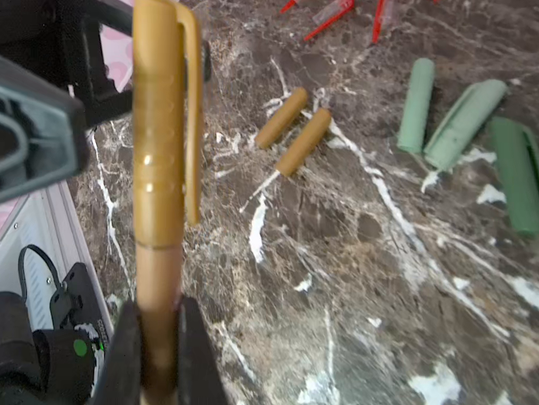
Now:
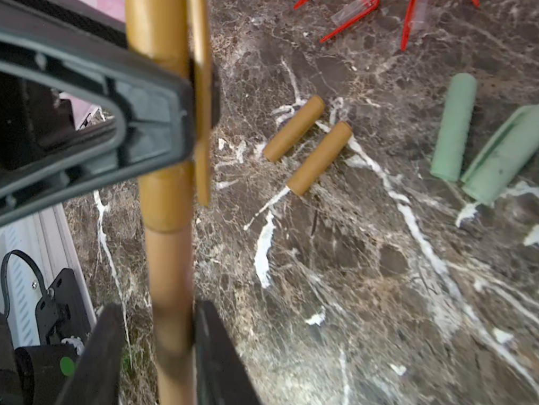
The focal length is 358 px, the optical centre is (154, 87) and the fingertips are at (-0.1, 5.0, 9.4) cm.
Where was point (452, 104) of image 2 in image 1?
[414, 87]
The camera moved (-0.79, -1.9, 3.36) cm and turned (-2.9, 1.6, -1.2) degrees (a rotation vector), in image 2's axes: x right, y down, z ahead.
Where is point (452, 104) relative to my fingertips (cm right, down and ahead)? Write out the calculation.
In image 1: (414, 87)
Lens distortion: small
Corrected for the turn = (414, 87) rotated by (2.9, -1.6, 1.2) degrees = (399, 74)
Parallax in x = 399 − 452 = -53 px
Pixels from centre = 399 − 154 = 245 px
Depth = (focal length × move right − pixels from centre × move ahead) / parallax = (358 × (-0.79) − 245 × 3.36) / (-53) = (-282.82 − 823.2) / (-53) = -1106.02 / (-53) = 20.9 cm
Right of the camera = (x − centre x) × depth / focal length = (452 − 154) × 20.9 / 358 = 17.4 cm
Down from the camera = (y − centre y) × depth / focal length = (104 − 87) × 20.9 / 358 = 1.0 cm
From the fingertips = (right, down, depth) − fingertips = (17.4, 1.0, 20.9) − (-0.1, 5.0, 9.4) = (17.5, -4.0, 11.5) cm
Between the fingers? no
